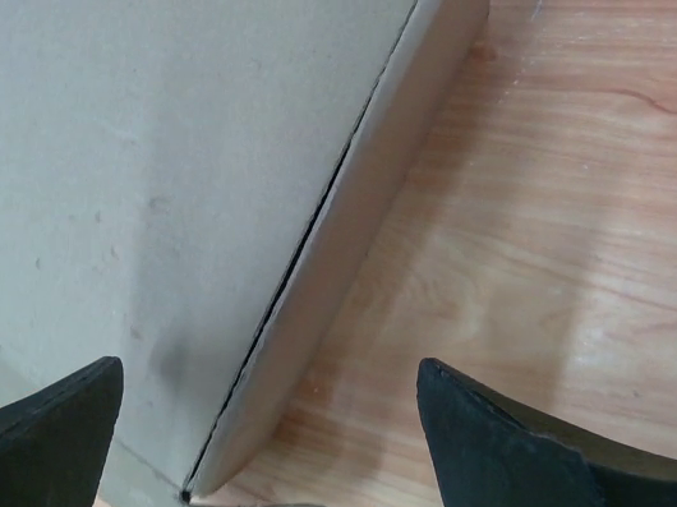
Quick one: fingertip distance to the plain brown cardboard mailer box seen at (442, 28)? Spell it out.
Four inches

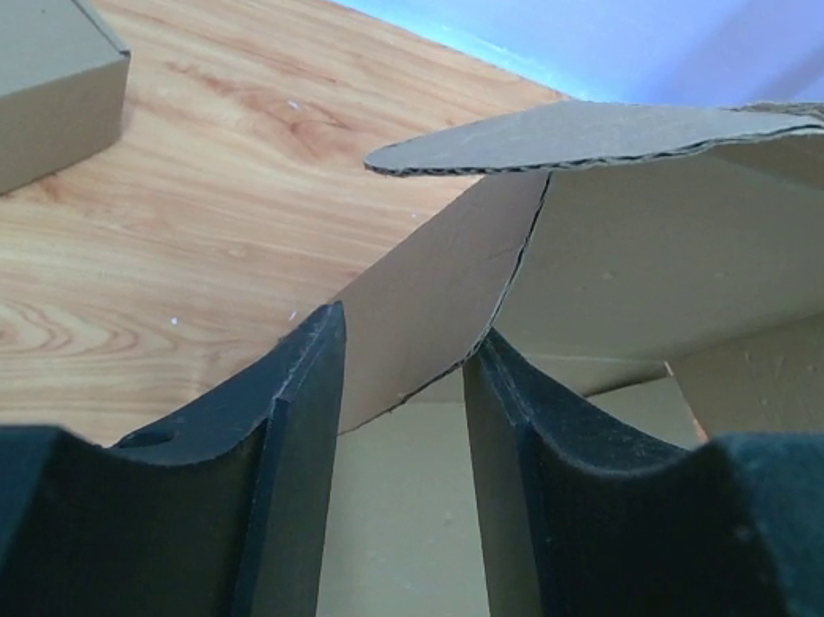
Quick one: fingertip distance to the plain brown cardboard mailer box seen at (7, 71)? Spell it out.
Nine inches

